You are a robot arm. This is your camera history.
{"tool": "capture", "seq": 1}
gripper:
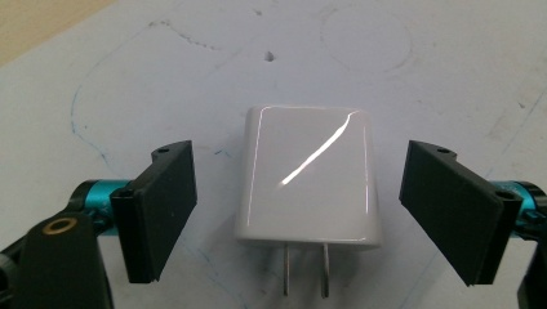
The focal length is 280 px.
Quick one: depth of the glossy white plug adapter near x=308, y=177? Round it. 10 centimetres
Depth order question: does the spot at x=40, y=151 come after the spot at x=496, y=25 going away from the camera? No
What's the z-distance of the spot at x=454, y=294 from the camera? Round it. 10 centimetres
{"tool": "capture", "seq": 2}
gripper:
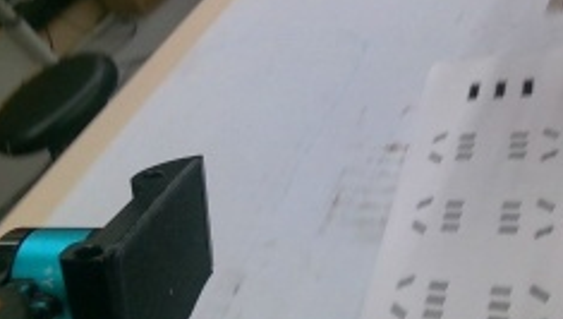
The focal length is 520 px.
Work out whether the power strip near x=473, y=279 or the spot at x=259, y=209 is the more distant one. The spot at x=259, y=209
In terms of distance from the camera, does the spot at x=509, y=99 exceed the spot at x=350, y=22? No
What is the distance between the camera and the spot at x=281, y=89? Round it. 41 centimetres
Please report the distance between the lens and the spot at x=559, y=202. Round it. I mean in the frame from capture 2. 21 centimetres
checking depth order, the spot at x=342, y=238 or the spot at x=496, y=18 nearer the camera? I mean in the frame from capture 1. The spot at x=342, y=238
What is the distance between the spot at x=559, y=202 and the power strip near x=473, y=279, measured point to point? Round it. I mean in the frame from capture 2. 5 centimetres
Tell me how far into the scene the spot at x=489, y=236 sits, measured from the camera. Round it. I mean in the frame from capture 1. 6 centimetres
